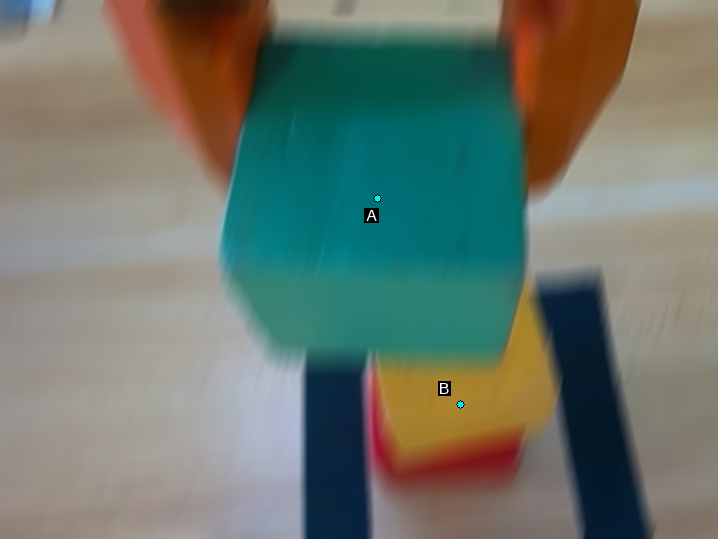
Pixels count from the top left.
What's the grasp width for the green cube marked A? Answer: The green cube marked A: about 4.0 cm.
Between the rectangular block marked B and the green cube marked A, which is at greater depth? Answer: Probably the rectangular block.
